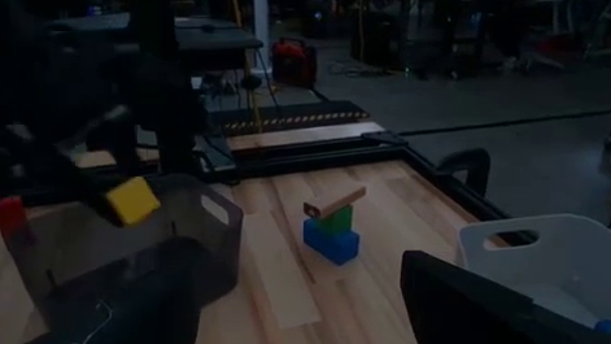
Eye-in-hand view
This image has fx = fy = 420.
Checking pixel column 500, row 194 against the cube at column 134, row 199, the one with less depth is the cube at column 134, row 199.
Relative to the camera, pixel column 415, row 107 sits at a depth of 361.2 centimetres.
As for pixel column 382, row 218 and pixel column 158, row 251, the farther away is pixel column 382, row 218.
